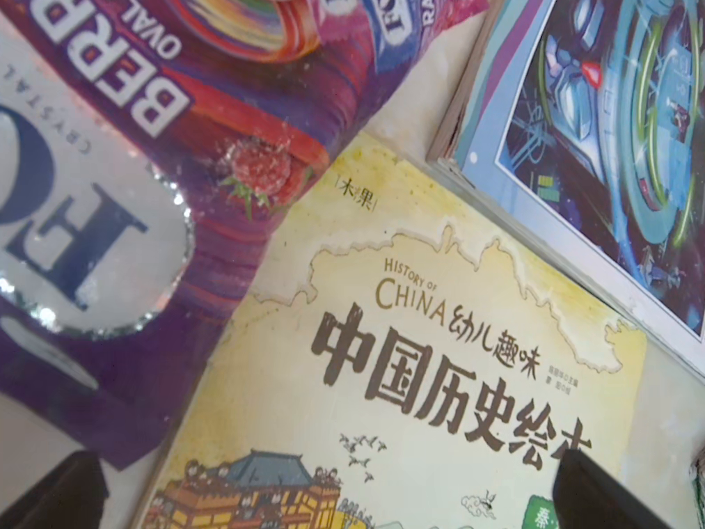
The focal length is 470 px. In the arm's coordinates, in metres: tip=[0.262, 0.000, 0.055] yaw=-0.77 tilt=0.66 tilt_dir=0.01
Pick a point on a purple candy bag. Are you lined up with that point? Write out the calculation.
Purple candy bag: at (15, 35)
Where the gripper would land if lowered straight down: (256, 391)
Error right in the image: about -0.054 m
Error up in the image: about 0.080 m
Image right, in the arm's axes = (cos(yaw), sin(yaw)) = (cos(-0.77), sin(-0.77)) = (0.718, -0.696)
Image up, in the arm's axes = (-sin(yaw), cos(yaw)) = (0.696, 0.718)
Move = error right * image right + error up * image up = -0.054 * (0.718, -0.696) + 0.080 * (0.696, 0.718) = (0.017, 0.095) m
Goal = tip + move = (0.262, 0.000) + (0.017, 0.095) = (0.279, 0.095) m
Length of the move = sqrt(0.017^2 + 0.095^2) = 0.097 m
Lined up (within 0.02 m)? 0.097 >= 0.02, so no
